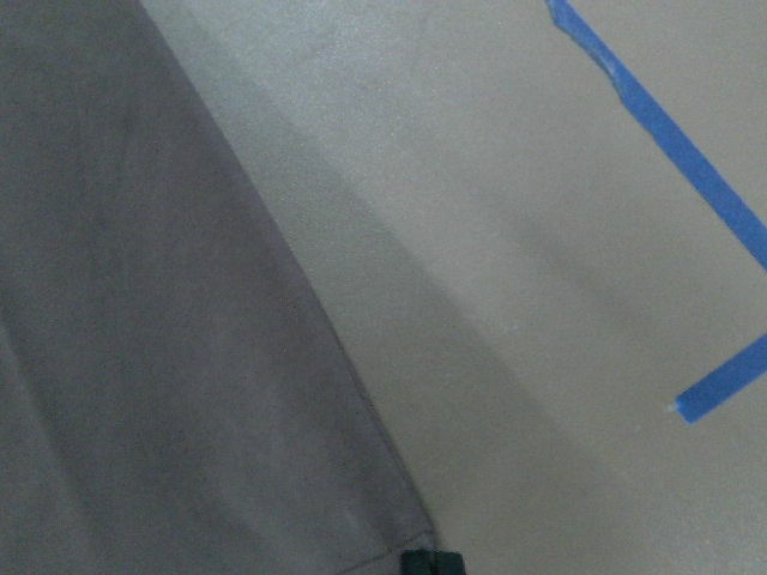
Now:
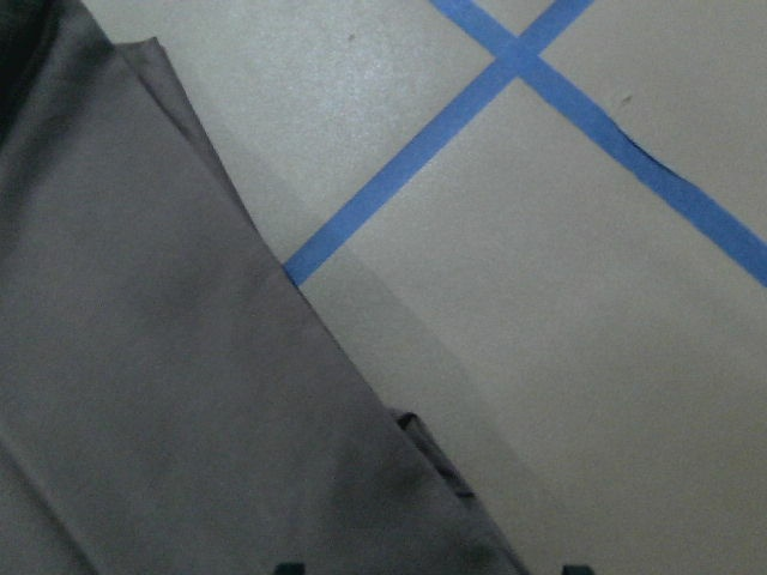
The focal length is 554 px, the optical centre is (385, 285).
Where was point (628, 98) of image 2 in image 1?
out of view
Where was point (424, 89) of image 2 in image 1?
out of view
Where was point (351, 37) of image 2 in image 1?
out of view
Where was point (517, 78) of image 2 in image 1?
out of view
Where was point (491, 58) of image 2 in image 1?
out of view
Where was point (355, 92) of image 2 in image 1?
out of view
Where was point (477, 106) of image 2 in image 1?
out of view
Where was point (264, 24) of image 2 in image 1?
out of view
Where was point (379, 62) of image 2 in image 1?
out of view
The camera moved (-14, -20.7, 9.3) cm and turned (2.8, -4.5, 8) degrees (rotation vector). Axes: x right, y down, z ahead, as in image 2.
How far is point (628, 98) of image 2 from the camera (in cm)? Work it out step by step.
Same point in image 1: out of view, so can't triangulate
Depth ≈ 18.3 cm
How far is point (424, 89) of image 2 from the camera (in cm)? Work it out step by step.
Same point in image 1: out of view, so can't triangulate
Depth ≈ 20.0 cm
